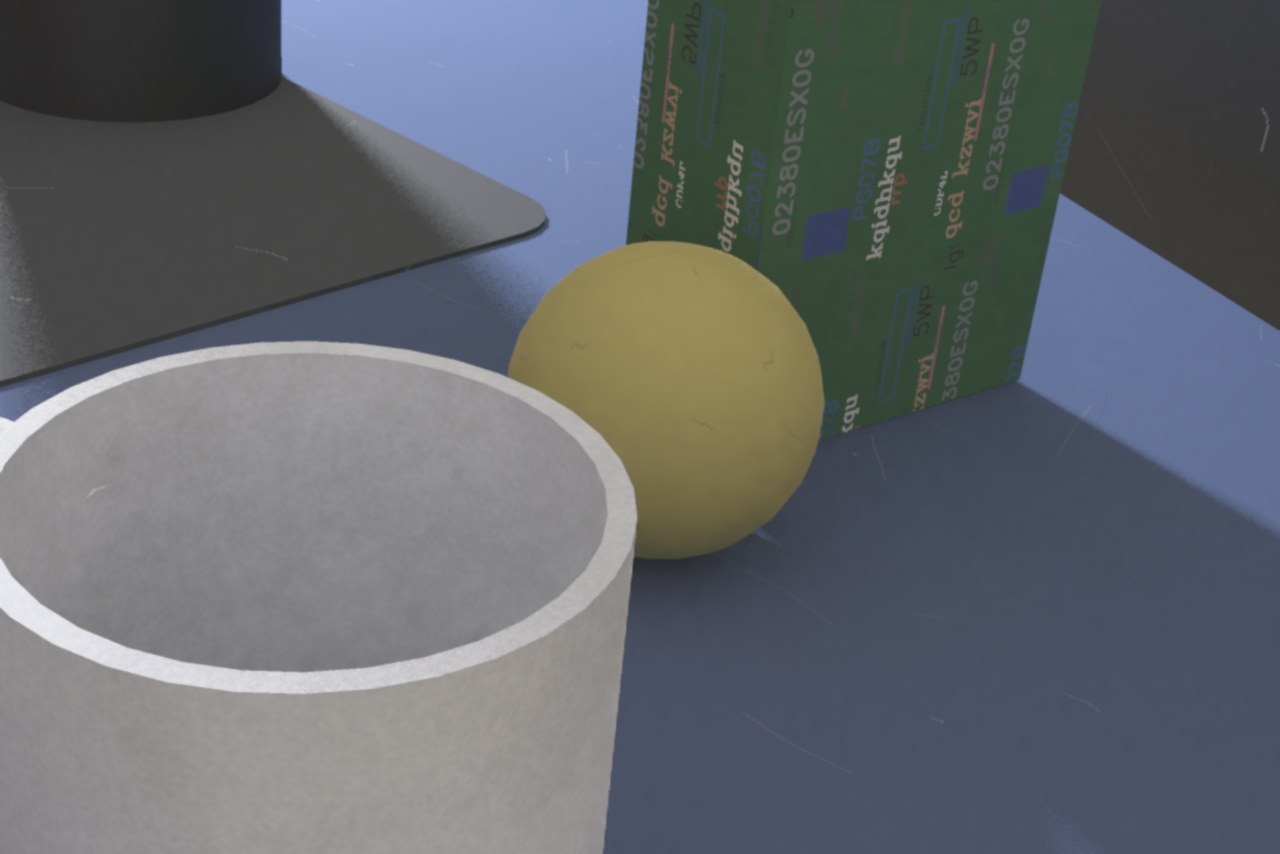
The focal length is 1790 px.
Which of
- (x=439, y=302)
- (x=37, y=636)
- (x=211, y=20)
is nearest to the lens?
(x=37, y=636)

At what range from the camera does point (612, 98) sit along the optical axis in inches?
21.74

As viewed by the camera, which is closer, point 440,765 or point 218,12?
point 440,765

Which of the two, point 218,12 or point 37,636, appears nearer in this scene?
point 37,636

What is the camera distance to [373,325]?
40.0cm

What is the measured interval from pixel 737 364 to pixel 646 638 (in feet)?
0.16

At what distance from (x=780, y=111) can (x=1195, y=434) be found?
13.1 centimetres

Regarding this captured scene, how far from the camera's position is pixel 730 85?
1.084ft

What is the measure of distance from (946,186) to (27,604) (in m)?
0.24

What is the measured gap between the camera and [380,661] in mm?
229

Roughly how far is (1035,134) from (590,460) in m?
0.21

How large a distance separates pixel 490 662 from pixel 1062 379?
273mm

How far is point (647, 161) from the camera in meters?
0.36

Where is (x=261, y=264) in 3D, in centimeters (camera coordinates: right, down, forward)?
(-8.9, -3.8, 42.0)

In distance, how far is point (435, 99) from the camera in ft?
1.76

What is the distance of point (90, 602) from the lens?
205mm

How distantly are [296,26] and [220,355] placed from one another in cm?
40.7

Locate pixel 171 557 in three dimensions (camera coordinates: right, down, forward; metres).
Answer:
(-0.056, 0.016, 0.213)

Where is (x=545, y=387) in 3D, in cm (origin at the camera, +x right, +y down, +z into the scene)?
(-1.6, -0.7, 30.0)

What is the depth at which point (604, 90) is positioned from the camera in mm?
558

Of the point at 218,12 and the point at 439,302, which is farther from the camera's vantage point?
the point at 218,12

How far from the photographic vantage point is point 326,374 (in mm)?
209

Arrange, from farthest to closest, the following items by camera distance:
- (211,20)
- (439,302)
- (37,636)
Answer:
(211,20) → (439,302) → (37,636)
